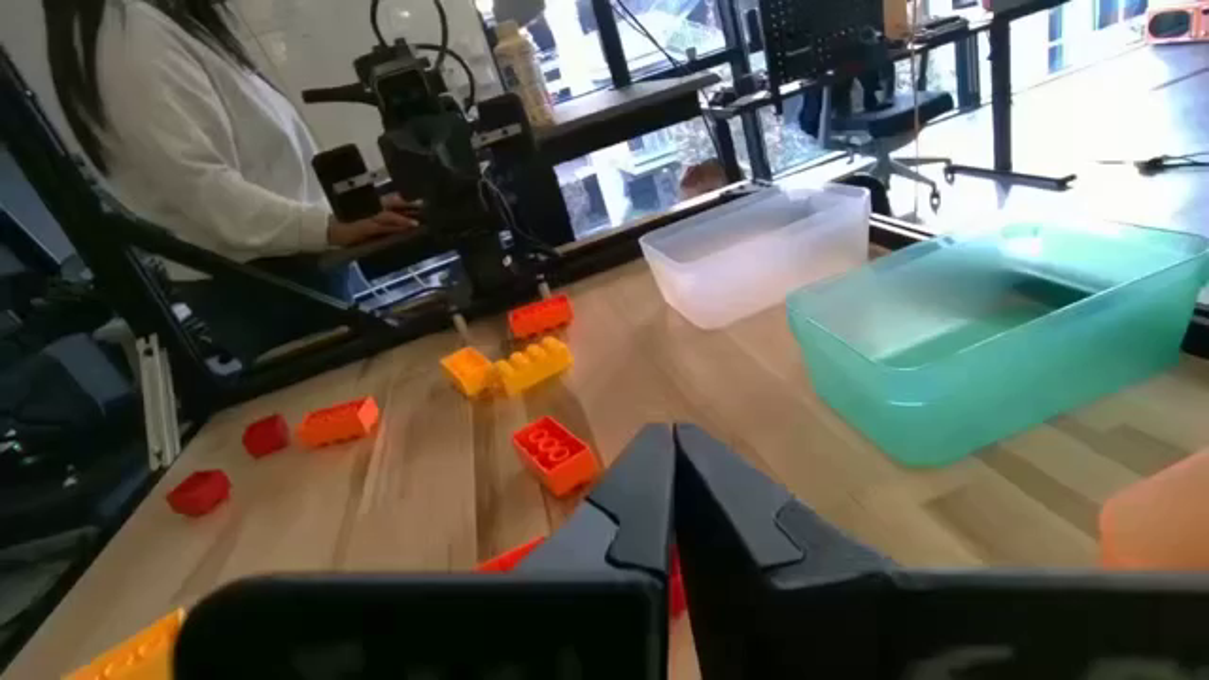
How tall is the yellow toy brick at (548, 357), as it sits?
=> Approximately 0.9 inches
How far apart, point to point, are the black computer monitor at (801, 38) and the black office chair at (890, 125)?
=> Approximately 44.0 inches
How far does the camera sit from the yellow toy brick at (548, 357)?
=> Approximately 21.1 inches
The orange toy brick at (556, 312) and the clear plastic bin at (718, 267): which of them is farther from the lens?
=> The orange toy brick
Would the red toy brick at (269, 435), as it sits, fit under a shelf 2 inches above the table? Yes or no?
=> Yes
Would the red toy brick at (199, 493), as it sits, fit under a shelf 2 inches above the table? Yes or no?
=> Yes
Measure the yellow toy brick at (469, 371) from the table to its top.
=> Approximately 1.1 inches
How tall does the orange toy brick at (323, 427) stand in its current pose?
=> Approximately 0.9 inches
